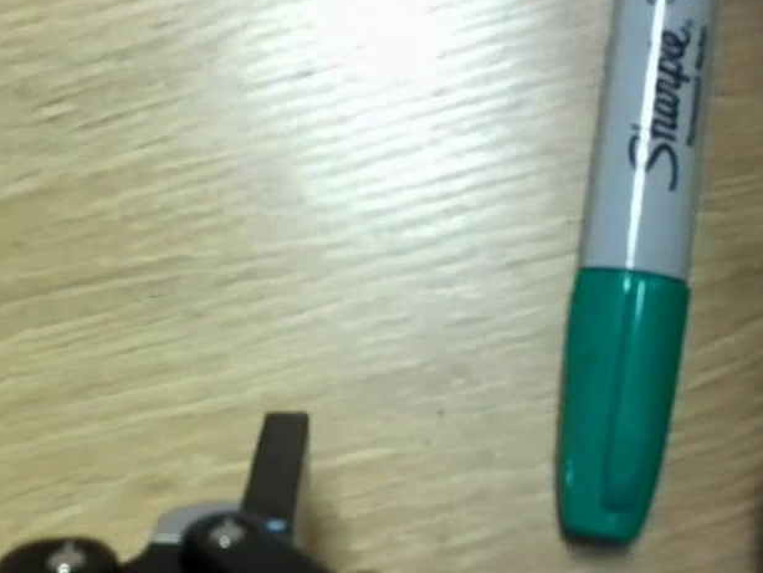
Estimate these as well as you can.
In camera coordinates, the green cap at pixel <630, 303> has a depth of 17.5 cm.
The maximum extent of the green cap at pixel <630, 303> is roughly 5.3 cm.
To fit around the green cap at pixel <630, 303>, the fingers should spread 2.1 cm.
